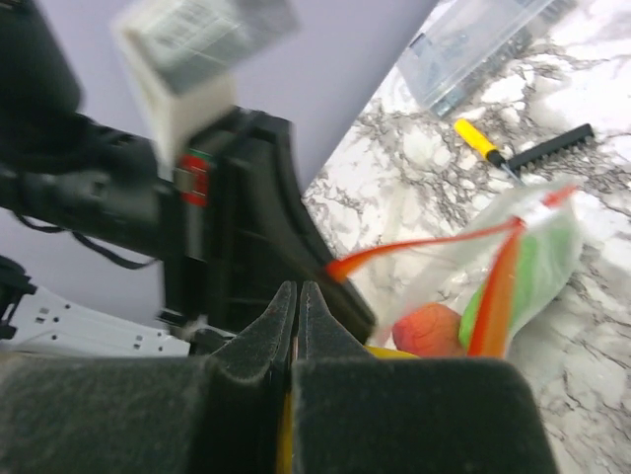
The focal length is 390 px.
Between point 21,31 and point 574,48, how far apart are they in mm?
492

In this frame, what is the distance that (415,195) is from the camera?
510mm

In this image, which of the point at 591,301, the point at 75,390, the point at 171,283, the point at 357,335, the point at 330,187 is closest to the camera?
the point at 75,390

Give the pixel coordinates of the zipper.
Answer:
(505,284)

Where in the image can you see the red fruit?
[430, 331]

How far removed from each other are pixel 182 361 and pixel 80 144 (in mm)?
174

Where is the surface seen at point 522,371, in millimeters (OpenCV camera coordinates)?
(173, 112, 325)

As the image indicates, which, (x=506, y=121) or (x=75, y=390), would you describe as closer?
(x=75, y=390)

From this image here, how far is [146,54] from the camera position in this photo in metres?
0.12

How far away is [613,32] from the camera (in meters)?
0.39

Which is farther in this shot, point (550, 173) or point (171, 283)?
point (550, 173)

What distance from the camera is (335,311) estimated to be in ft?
0.64

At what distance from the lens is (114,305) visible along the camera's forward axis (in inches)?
30.40

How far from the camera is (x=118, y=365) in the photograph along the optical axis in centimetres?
3.4

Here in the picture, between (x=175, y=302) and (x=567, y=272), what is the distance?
0.999 ft

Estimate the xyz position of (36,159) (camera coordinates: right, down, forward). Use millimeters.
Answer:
(-120, -34, 163)

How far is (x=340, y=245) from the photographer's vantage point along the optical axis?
587 mm

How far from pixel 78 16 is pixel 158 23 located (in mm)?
576

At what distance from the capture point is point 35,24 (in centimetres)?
13.9
